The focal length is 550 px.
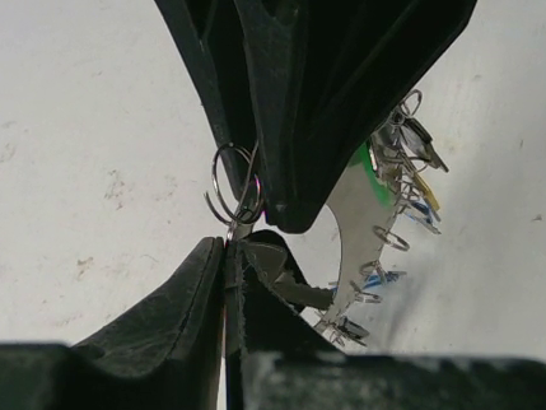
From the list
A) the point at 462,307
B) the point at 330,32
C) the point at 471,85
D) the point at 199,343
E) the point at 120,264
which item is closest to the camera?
the point at 199,343

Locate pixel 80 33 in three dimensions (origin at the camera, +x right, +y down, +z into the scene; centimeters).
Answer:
(-19.4, -17.3, 54.1)

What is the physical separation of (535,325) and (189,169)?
10.44 inches

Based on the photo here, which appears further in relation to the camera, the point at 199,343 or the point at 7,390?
the point at 199,343

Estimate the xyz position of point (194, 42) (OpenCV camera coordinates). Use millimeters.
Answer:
(-19, -40, 133)

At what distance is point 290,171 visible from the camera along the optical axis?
0.466ft

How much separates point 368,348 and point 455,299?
2.39 inches

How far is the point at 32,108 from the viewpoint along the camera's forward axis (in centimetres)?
52.8

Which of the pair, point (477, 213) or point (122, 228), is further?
point (122, 228)

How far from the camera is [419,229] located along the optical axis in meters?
0.364

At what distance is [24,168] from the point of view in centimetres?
50.4

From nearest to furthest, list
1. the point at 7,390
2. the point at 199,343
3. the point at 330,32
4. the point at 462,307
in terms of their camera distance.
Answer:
1. the point at 7,390
2. the point at 199,343
3. the point at 330,32
4. the point at 462,307

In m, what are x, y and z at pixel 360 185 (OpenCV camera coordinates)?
(0.031, -0.007, 0.197)

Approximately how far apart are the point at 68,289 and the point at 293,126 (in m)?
0.366

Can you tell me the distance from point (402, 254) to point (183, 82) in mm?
239

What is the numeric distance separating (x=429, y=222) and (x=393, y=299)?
5.5cm

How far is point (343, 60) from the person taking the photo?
5.22 inches

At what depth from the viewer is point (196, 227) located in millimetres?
419

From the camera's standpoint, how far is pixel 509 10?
15.45 inches

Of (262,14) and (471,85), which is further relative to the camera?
(471,85)

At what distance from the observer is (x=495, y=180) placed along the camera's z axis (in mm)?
358

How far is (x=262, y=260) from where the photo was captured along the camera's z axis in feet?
0.504

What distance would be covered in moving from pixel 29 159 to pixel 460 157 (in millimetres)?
378
